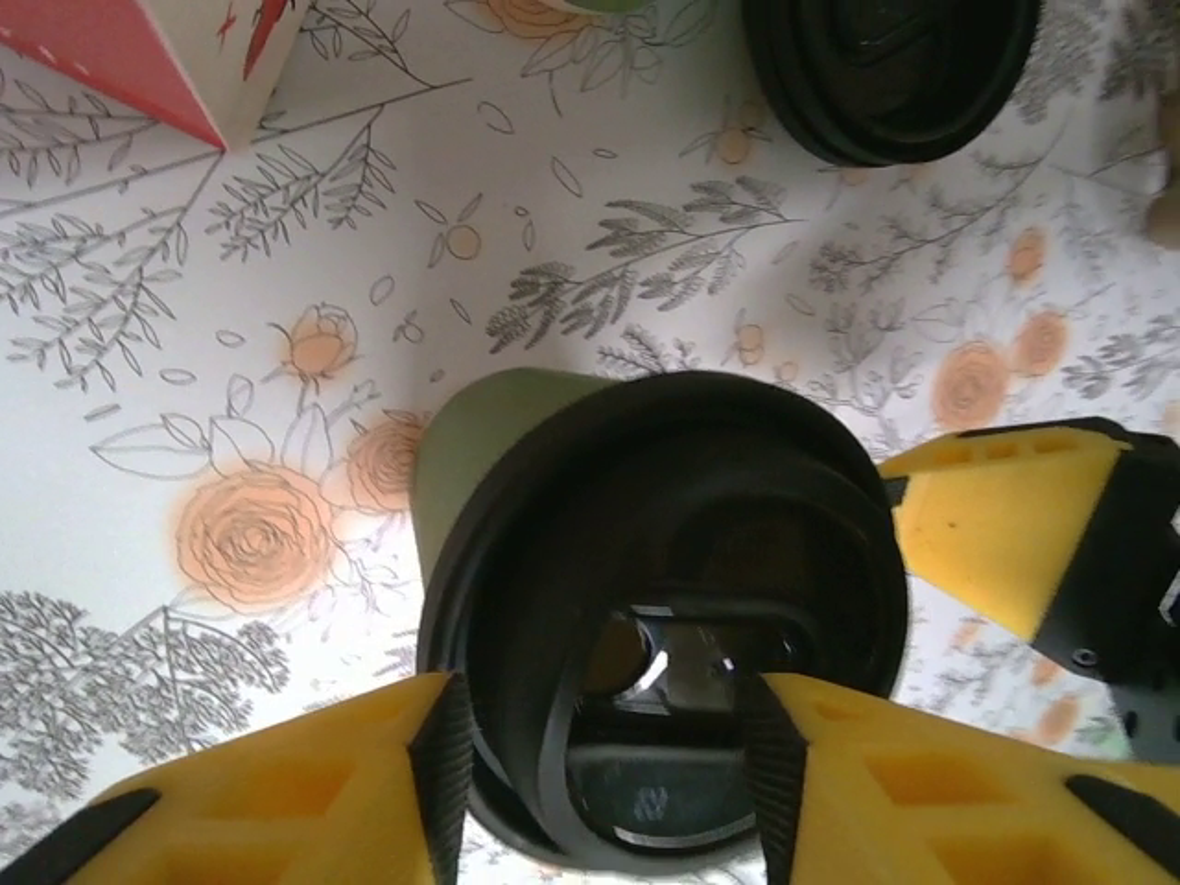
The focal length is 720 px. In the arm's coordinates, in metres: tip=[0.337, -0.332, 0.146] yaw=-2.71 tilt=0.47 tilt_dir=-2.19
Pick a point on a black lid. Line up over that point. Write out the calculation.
Black lid: at (874, 83)
Spot straight below the gripper: (598, 692)
Gap right in the image ≈ 0.136 m
Gap up in the image ≈ 0.111 m
Image right, in the arm's axes = (cos(yaw), sin(yaw)) = (cos(-2.71), sin(-2.71)) = (-0.908, -0.418)
Image up, in the arm's axes = (-sin(yaw), cos(yaw)) = (0.418, -0.908)
Move = gap right × image right + gap up × image up = 0.136 × (-0.908, -0.418) + 0.111 × (0.418, -0.908) = (-0.077, -0.158) m
Goal = tip + move = (0.337, -0.332) + (-0.077, -0.158) = (0.260, -0.490) m
Length of the move = √((-0.077)² + (-0.158)²) = 0.176 m
Lined up to begin with (within 0.02 m)? 0.176 ≥ 0.02, so no
